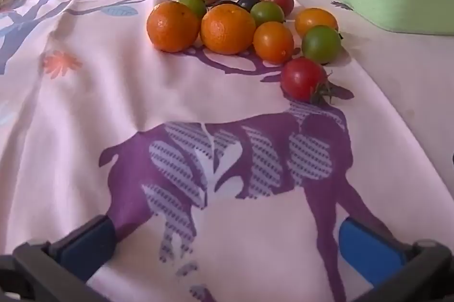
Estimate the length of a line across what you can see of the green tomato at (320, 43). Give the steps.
Real span ≈ 2.8 cm
Opposite edges: (304, 35), (339, 52)
Apparent span = sqrt((339 - 304)^2 + (52 - 35)^2) = 39 px
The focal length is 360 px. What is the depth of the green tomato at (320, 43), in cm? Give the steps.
Depth = focal length * real span / apparent span = 360 * 2.8 / 39 = 25.8 cm
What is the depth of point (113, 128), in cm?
19.1
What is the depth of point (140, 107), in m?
0.20
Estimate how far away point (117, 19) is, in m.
0.30
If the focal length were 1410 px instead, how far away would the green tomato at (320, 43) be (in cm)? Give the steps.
Depth = focal length * real span / apparent span = 1410 * 2.8 / 39 = 101.2 cm
